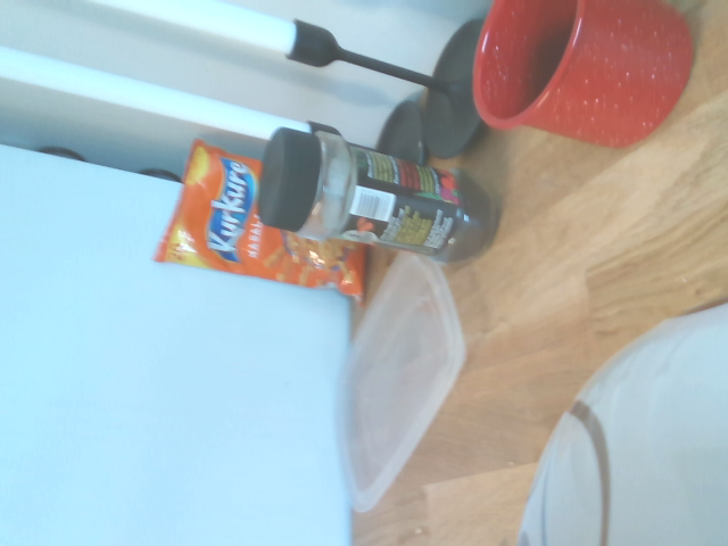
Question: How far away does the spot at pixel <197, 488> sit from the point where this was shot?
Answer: Approximately 63.0 cm.

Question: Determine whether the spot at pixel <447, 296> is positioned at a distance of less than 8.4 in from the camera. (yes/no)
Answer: No.

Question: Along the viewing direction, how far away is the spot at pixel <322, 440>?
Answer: Approximately 69.3 cm.

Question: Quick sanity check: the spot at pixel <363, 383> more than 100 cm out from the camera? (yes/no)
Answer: No.

